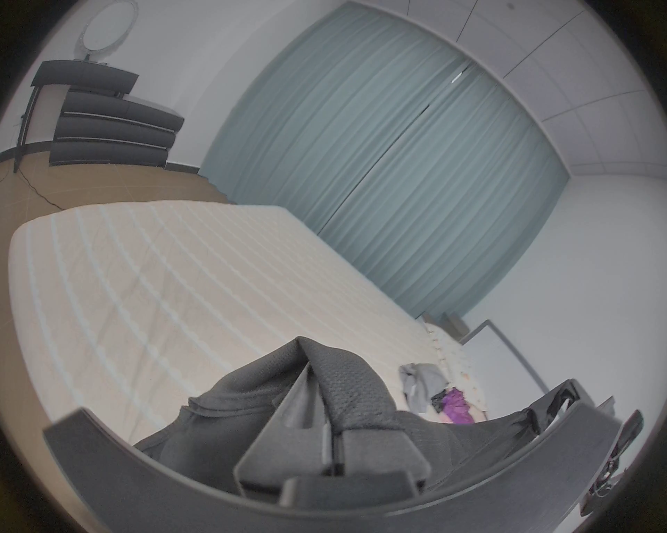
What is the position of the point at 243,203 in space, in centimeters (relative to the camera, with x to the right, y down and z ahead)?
(-93.9, -65.7, 170.1)

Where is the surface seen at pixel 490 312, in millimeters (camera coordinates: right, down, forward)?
(1473, 437, 1325)

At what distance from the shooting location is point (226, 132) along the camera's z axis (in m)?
1.506

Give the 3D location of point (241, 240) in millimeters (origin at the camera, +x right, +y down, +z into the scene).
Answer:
(-339, -95, 624)

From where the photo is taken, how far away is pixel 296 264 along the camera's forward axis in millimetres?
769

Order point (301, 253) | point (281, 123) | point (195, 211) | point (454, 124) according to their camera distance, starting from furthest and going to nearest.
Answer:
point (281, 123), point (454, 124), point (301, 253), point (195, 211)

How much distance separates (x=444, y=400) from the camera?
22.38 inches

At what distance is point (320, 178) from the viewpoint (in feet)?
4.918

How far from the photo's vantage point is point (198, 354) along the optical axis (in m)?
0.255

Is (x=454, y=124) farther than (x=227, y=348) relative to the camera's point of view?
Yes

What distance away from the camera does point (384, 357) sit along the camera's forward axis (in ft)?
2.148

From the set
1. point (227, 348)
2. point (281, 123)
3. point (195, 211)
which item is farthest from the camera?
point (281, 123)

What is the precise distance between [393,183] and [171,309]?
1.606 meters

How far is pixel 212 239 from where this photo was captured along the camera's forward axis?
20.09 inches

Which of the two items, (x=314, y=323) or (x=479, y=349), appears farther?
(x=479, y=349)

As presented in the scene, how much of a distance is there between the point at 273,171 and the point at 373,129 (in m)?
0.991

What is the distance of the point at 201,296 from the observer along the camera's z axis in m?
0.346

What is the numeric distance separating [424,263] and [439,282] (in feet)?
0.845

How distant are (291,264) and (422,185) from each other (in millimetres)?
1310

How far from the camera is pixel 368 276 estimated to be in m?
1.676

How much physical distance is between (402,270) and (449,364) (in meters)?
0.896

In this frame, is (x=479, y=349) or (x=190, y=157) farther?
(x=190, y=157)

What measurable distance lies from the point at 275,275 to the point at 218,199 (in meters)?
1.564
